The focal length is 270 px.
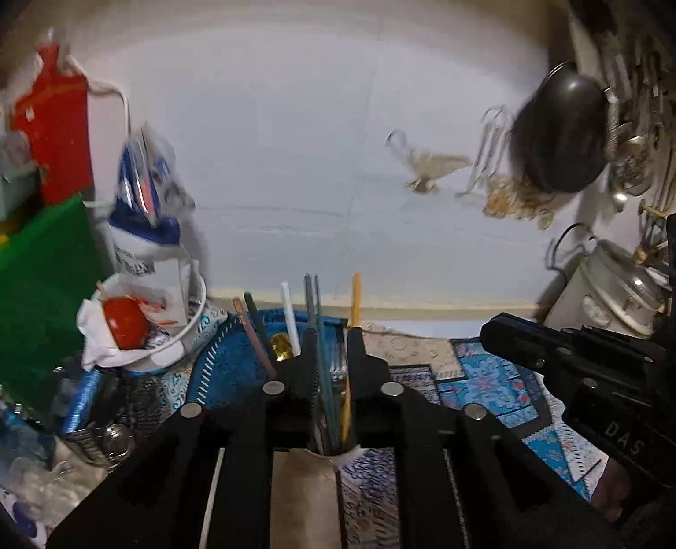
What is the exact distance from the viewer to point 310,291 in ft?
0.887

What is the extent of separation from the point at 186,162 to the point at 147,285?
0.575 feet

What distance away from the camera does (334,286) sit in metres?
0.458

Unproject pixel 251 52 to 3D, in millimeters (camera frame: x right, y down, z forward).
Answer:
(-103, -266, 231)

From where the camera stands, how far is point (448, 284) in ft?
1.560

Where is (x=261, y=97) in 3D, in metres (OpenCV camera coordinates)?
(-0.093, -0.215, 0.270)

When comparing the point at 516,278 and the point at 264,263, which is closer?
the point at 264,263

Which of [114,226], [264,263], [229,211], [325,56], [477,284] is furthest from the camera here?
[477,284]

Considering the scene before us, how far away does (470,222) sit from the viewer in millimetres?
401

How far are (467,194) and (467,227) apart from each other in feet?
0.195

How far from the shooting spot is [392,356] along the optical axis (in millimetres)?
439

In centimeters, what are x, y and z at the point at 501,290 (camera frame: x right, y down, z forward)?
(34.9, 3.6, 50.3)

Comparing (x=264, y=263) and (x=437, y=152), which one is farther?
(x=264, y=263)

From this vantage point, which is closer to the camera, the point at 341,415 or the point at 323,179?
the point at 341,415

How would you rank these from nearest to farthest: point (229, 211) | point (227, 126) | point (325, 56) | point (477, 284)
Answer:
point (325, 56) < point (227, 126) < point (229, 211) < point (477, 284)

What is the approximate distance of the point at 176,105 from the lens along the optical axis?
25.6 centimetres

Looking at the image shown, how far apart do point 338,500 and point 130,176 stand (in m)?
0.423

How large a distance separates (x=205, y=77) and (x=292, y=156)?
0.535 feet

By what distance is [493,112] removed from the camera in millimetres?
289

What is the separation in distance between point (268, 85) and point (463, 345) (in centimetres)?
53.6

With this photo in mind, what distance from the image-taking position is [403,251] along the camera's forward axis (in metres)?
0.424

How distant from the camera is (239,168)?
0.324m

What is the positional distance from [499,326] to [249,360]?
0.366 metres
